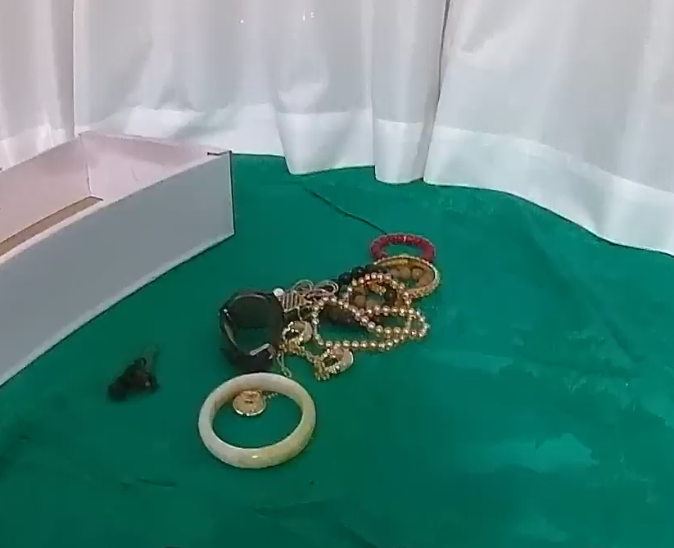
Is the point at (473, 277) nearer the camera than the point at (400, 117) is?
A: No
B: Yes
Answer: B
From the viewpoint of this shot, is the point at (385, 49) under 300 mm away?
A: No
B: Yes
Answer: A
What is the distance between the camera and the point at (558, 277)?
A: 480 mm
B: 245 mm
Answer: A
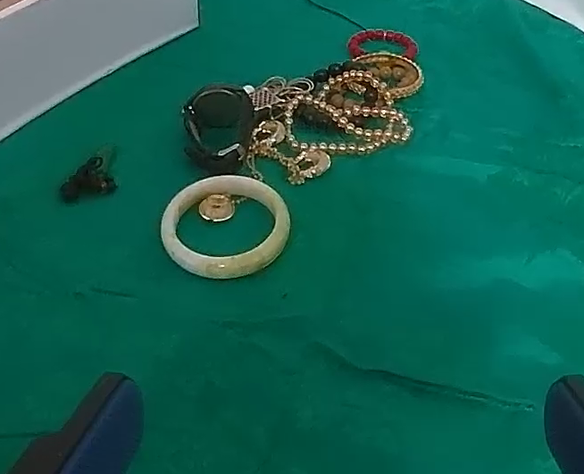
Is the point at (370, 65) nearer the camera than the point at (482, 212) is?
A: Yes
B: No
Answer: B
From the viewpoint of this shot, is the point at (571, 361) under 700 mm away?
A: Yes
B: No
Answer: A
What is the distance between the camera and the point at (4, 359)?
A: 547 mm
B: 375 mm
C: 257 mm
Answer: C
